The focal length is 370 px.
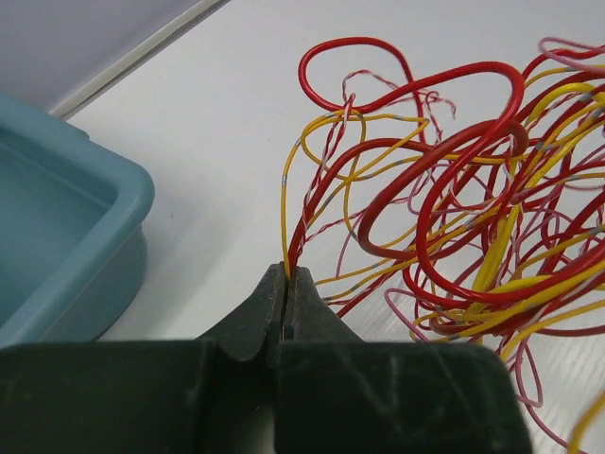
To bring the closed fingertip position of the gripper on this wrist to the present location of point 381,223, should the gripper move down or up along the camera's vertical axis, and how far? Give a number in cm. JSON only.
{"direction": "up", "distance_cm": 2.3}

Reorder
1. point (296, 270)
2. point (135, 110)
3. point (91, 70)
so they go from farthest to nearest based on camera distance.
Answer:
point (91, 70), point (135, 110), point (296, 270)

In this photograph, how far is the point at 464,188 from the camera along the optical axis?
289mm

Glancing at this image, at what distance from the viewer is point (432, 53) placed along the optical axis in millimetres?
366

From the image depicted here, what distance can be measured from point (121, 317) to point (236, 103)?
22.5 centimetres

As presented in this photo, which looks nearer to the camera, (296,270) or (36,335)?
(296,270)

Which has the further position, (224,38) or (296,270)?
(224,38)

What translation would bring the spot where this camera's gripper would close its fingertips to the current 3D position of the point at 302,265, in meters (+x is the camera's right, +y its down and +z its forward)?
(0.003, 0.008, 0.127)

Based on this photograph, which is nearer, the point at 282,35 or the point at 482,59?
the point at 482,59

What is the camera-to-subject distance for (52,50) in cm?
38.2

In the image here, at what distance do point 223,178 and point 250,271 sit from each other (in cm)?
9.5

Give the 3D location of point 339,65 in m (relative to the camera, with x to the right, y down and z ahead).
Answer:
(0.035, -0.170, 0.375)

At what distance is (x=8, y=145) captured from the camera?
29.6 cm

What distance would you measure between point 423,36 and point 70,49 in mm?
376

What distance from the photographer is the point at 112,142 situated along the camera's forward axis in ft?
1.203

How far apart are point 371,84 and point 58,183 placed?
287 millimetres

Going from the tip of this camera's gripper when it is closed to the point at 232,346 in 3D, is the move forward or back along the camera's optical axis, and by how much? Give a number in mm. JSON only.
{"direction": "back", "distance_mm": 77}

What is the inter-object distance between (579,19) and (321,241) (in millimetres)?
344

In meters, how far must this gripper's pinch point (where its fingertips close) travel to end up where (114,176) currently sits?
0.138

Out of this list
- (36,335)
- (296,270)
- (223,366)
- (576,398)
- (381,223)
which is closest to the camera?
(223,366)

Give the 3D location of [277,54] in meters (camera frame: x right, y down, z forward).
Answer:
(-0.030, -0.192, 0.397)

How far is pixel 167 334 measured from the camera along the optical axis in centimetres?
26.4

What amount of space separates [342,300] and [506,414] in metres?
0.231

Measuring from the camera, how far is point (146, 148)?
356 millimetres

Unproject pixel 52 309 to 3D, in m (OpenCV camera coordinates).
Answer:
(-0.129, 0.039, 0.187)

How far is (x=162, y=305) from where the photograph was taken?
27.5cm

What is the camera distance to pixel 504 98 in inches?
12.87
